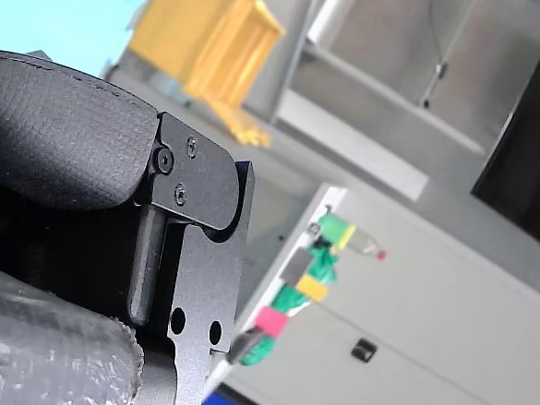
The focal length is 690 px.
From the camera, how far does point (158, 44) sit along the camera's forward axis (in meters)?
1.401

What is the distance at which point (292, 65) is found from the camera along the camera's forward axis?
184.4 cm

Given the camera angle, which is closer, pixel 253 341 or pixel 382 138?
pixel 253 341

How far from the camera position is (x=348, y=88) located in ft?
7.004

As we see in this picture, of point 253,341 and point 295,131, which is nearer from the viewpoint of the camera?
point 253,341

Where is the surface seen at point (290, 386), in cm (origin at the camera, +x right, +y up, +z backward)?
(6.6, -54.8, -190.0)

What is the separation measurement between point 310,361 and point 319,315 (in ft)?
0.458

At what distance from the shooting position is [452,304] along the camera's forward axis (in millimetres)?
1854

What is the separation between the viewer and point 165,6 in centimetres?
139.4

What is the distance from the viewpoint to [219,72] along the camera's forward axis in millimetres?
1538

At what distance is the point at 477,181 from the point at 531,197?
195 mm

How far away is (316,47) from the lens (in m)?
2.028

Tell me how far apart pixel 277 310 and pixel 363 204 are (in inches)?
20.52

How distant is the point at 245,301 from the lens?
1.488 m

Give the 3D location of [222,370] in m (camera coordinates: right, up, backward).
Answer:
(-0.107, -0.397, -1.514)

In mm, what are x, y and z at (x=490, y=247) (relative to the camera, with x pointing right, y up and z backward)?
(714, -154, -2024)

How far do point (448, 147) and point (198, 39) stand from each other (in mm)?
1026

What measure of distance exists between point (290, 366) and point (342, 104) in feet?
2.793

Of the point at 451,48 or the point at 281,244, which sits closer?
the point at 281,244

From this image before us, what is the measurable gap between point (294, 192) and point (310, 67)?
82.3 cm

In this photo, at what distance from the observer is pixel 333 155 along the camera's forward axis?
2134 millimetres
